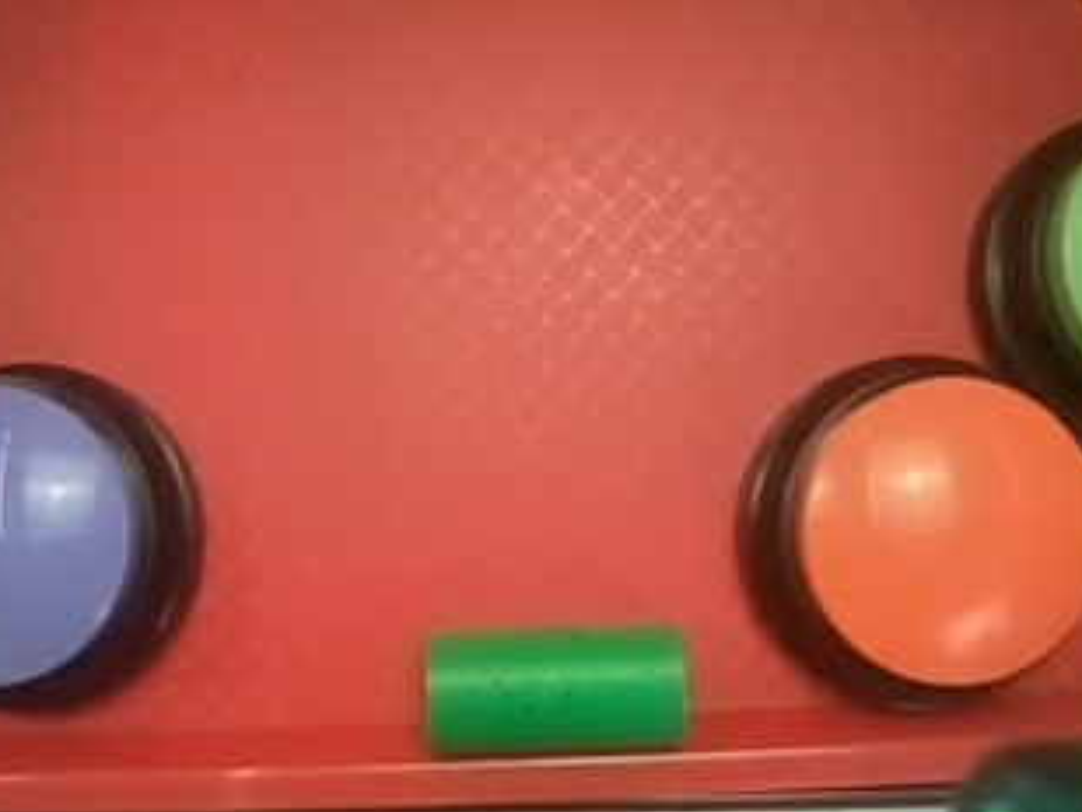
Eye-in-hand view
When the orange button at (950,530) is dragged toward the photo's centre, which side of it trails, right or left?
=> right
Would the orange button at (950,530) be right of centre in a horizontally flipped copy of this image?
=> no
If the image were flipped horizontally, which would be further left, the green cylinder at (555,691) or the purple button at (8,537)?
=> the green cylinder
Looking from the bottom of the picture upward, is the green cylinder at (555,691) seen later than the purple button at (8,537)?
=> no
